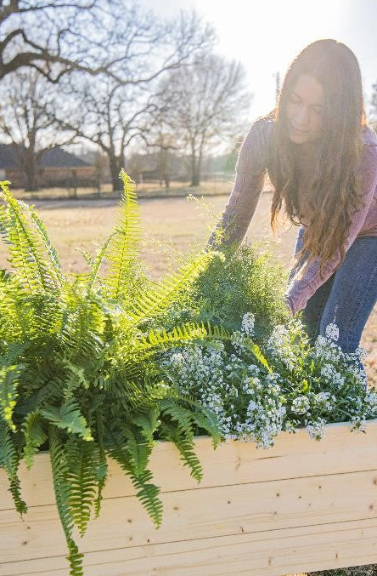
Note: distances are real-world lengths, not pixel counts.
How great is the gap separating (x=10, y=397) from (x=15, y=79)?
39.4 meters

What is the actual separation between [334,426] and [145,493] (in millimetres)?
551

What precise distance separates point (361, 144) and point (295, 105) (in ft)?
0.97

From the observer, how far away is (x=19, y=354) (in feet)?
4.82

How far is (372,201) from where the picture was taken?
2.55 meters

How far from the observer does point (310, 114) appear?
233cm

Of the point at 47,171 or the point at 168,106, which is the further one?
the point at 47,171

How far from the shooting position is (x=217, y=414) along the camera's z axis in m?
1.60

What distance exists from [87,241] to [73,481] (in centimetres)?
1064

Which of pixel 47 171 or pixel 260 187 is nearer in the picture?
pixel 260 187

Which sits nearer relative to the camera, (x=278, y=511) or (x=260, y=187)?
(x=278, y=511)

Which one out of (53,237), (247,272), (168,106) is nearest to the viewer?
(247,272)

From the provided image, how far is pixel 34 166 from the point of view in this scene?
40241 millimetres

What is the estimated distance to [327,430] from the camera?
166 centimetres

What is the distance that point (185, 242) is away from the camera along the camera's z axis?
11365mm

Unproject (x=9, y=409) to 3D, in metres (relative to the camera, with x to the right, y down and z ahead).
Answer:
(-0.37, 0.25, 1.29)

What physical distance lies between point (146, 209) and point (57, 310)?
2232 cm

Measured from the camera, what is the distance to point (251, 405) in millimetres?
1586

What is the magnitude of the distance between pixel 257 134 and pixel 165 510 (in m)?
1.57

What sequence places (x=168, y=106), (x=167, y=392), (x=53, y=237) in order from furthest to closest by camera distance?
(x=168, y=106) → (x=53, y=237) → (x=167, y=392)

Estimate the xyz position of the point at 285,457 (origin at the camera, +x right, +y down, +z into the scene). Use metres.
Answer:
(0.27, 0.47, 1.68)

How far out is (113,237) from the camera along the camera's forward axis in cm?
170

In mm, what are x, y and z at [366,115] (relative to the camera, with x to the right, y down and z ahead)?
(710, -688, 2402)
